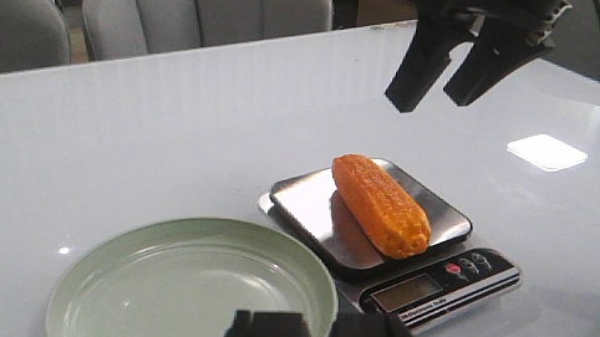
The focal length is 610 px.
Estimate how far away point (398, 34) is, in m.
1.077
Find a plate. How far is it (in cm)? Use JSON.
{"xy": [142, 310], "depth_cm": 44.9}
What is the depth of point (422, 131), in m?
0.758
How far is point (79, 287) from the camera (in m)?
0.447
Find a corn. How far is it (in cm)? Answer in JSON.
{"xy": [386, 210], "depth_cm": 46.1}
